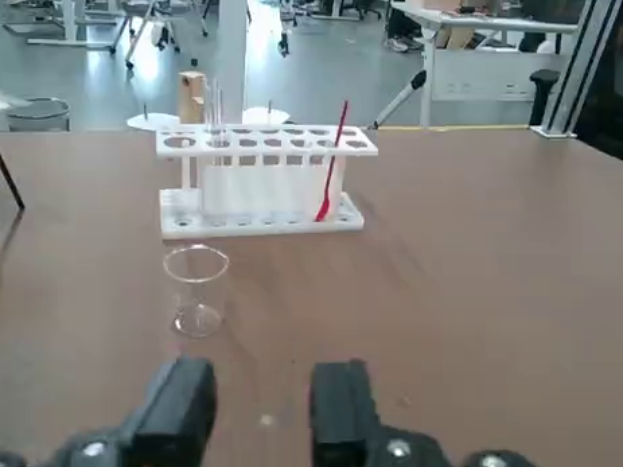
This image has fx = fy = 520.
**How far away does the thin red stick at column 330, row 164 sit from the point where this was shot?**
The depth is 541 millimetres.

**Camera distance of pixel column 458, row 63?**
Close to 2584 millimetres.

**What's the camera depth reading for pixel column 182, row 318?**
It's 432 millimetres away.

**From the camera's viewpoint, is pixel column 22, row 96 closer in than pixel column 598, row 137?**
Nope

